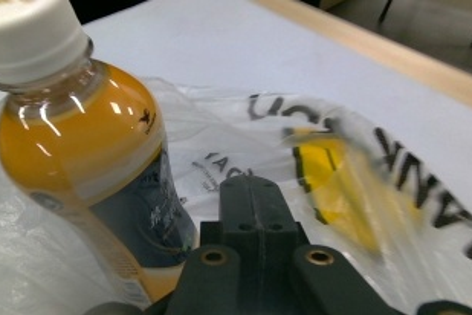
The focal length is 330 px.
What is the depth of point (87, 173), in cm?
10.7
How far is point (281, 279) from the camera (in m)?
0.079
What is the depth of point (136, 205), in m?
0.130
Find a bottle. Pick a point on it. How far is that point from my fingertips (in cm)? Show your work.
Where the fingertips would meet: pixel (242, 202), depth ≈ 11.2 cm
Bottle: pixel (69, 95), depth ≈ 10.2 cm
Forward = object depth - fingertip depth = 10.2 - 11.2 = -1.0 cm
Right of the fingertips ≈ -5.4 cm
Down from the fingertips ≈ -3.4 cm
Total distance = sqrt(forward^2 + right^2 + down^2) = sqrt((-1.0)^2 + (-5.4)^2 + (-3.4)^2) = 6.5 cm
